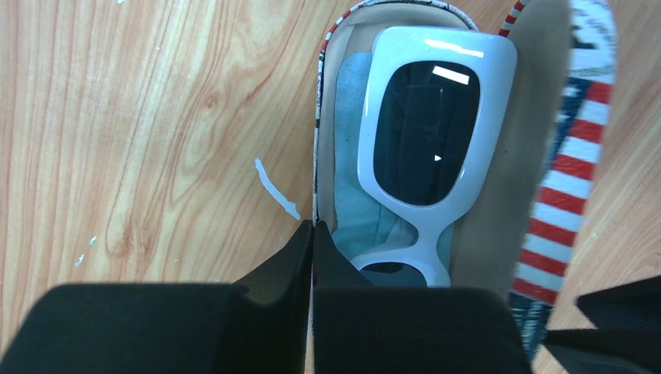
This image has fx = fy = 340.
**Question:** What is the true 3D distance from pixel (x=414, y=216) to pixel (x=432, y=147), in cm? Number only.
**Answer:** 2.7

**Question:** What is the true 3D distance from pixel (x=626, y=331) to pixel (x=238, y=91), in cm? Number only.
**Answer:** 13.2

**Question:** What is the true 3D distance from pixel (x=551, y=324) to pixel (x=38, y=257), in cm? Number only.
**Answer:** 28.5

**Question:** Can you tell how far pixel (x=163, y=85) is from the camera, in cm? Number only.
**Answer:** 12.0

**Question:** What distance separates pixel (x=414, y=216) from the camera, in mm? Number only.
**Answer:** 128

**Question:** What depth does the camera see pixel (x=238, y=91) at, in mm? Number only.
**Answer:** 126

